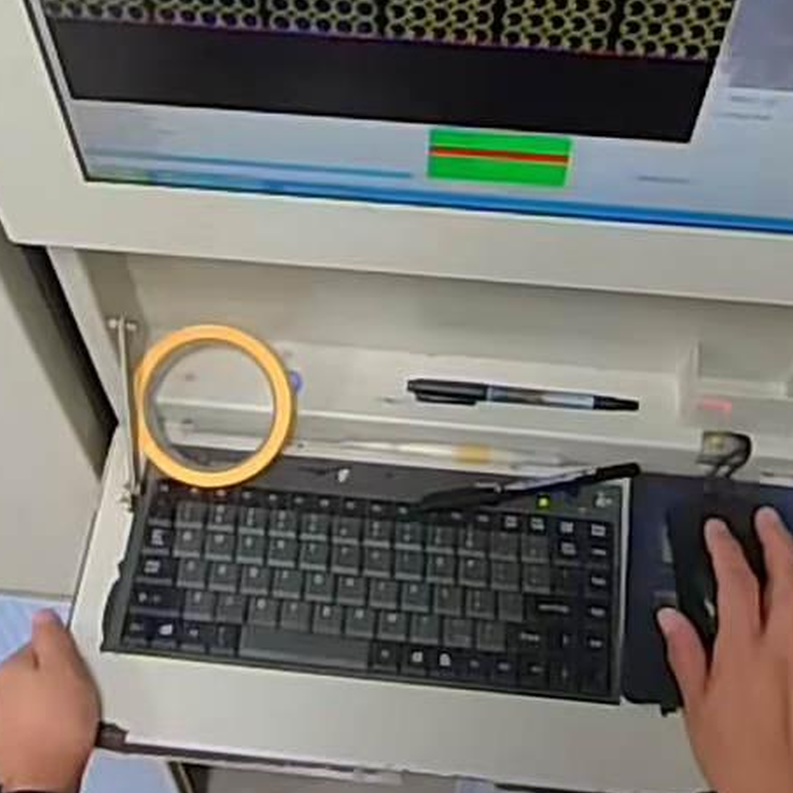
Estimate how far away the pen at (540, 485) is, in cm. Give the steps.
Edge pixels: (412, 506), (640, 472)
Real size across the line of sight ≈ 14.1 cm
Size in pixels = sqrt((640 - 412)^2 + (506 - 472)^2) = 231 px
Focal length ≈ 1130 px
Depth = focal length * real size / size in pixels = 1130 * 14.1 / 231 = 69.0 cm
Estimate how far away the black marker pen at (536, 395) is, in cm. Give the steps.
Edge pixels: (405, 388), (640, 404)
Real size across the line of sight ≈ 14.3 cm
Size in pixels = sqrt((640 - 405)^2 + (404 - 388)^2) = 236 px
Depth = focal length * real size / size in pixels = 1130 * 14.3 / 236 = 68.5 cm
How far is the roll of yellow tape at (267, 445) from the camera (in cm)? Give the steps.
Edge pixels: (214, 323), (214, 490)
Real size across the line of sight ≈ 10.1 cm
Size in pixels = 490 - 323 = 167 px
Depth = focal length * real size / size in pixels = 1130 * 10.1 / 167 = 68.3 cm
